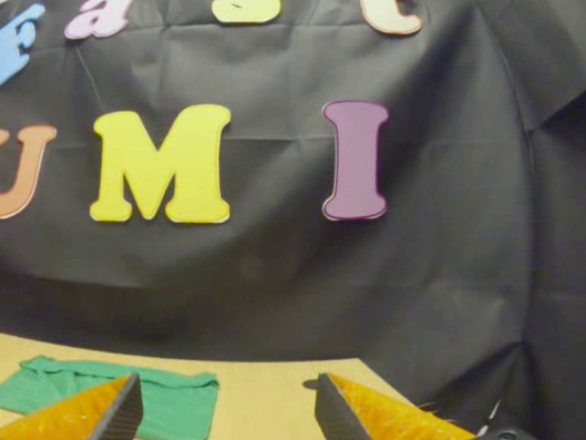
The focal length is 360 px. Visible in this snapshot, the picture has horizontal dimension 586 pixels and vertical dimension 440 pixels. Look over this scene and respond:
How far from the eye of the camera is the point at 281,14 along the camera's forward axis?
2.769ft

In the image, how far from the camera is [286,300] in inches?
31.12

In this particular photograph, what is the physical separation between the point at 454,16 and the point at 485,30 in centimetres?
11.0

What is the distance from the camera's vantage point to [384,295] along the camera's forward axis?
79.3cm

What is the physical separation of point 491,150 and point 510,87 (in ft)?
0.824

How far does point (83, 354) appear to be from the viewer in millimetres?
663

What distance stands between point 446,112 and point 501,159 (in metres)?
0.192

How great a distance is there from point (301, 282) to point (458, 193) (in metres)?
0.443

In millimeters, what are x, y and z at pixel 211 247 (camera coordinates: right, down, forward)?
(-180, 70, 769)

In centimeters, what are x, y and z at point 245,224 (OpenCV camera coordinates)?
(-10.4, 1.1, 77.7)

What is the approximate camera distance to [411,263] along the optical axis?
0.791 meters

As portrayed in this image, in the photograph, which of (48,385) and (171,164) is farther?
(171,164)

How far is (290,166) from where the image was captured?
79.0 cm

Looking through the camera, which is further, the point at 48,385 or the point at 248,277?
the point at 248,277

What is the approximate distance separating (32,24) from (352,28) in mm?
1068

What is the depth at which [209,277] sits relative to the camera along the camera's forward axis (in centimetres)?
77.1

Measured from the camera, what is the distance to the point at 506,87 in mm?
802

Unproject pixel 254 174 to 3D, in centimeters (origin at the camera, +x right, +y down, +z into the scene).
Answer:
(-8.6, -11.6, 79.0)

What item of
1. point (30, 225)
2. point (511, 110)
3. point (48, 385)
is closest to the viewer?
point (48, 385)

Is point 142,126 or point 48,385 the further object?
point 142,126

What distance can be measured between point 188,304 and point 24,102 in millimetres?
821

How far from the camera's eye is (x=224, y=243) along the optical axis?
772 millimetres

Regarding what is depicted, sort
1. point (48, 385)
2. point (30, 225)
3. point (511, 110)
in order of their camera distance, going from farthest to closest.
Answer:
point (511, 110) > point (30, 225) > point (48, 385)
